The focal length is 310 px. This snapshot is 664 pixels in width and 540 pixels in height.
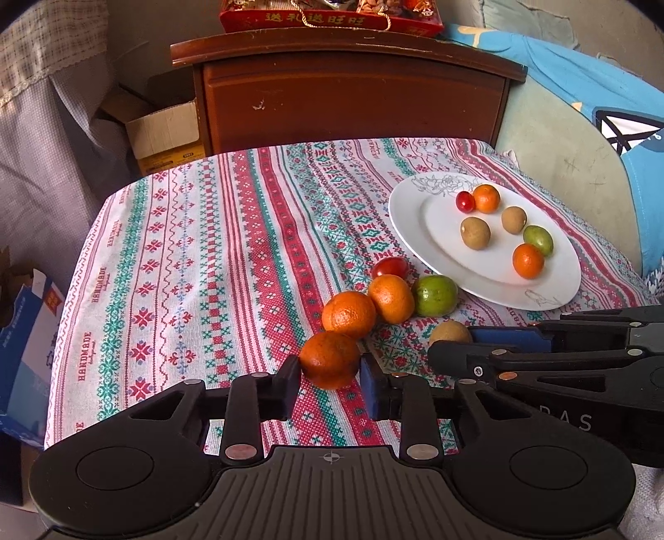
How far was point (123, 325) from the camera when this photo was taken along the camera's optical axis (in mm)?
188

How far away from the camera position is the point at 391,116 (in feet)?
1.208

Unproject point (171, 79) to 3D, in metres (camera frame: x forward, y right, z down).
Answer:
(0.538, -0.384, -0.492)

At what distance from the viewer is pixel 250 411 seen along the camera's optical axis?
0.078 metres

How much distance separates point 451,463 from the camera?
54 millimetres

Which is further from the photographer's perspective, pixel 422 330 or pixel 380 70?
pixel 380 70

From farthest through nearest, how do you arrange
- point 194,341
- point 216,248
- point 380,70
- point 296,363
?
point 380,70 → point 216,248 → point 194,341 → point 296,363

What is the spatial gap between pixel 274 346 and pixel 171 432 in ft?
0.402

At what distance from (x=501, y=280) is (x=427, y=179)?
5.79 inches

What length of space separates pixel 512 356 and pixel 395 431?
77mm

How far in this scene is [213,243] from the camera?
9.93 inches

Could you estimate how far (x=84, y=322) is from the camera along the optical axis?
182 mm

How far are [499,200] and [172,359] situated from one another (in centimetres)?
32.5

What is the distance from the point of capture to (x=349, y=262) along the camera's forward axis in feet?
0.791

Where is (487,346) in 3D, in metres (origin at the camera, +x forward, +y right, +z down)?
(0.130, 0.072, 0.028)

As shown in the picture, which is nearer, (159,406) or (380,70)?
(159,406)

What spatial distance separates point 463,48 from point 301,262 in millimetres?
357

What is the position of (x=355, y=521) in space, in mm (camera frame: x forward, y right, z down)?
(41, 4, 40)

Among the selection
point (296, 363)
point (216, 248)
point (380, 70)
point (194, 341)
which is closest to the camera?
point (296, 363)

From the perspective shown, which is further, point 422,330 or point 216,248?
point 216,248

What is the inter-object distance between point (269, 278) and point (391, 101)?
0.966 feet

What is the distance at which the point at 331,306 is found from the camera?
185mm

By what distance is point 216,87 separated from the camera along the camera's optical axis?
0.286m
